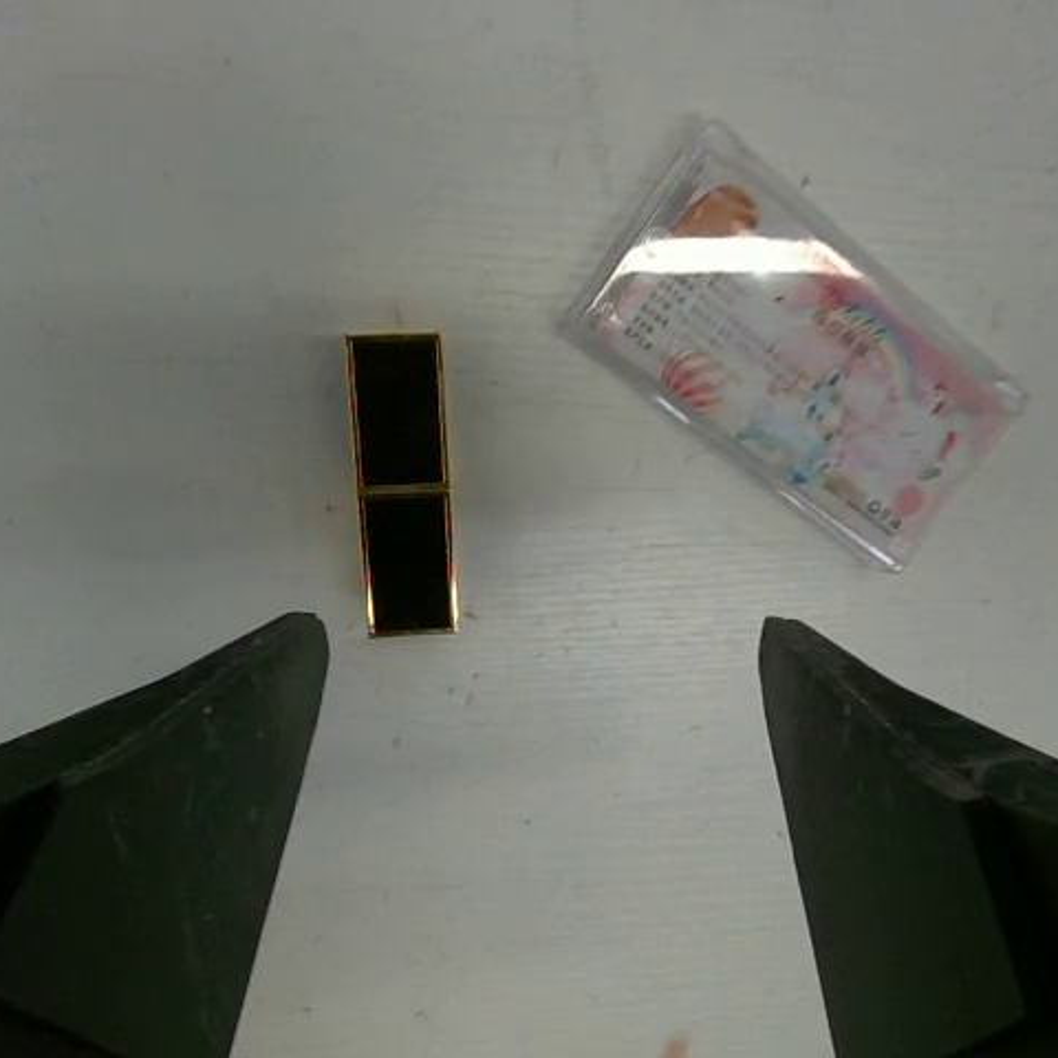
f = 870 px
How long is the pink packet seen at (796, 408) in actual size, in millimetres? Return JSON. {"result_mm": 117}
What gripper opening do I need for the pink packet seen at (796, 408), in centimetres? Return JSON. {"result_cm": 6.3}
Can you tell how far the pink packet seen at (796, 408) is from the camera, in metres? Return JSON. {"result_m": 0.227}
